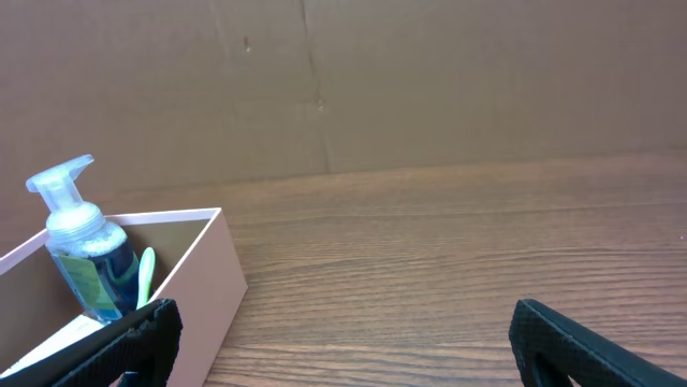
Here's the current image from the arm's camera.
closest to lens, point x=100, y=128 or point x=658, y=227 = Point x=658, y=227.
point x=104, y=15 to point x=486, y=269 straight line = 67.2 centimeters.
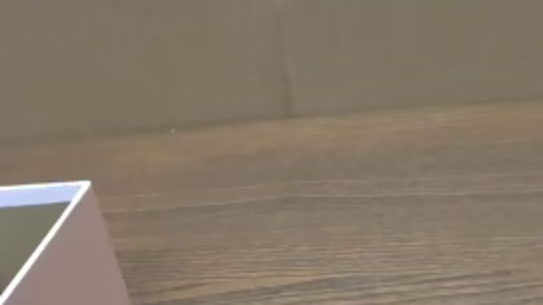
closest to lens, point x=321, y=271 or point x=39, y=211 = Point x=39, y=211.
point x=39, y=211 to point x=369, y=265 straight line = 20.1 centimeters.
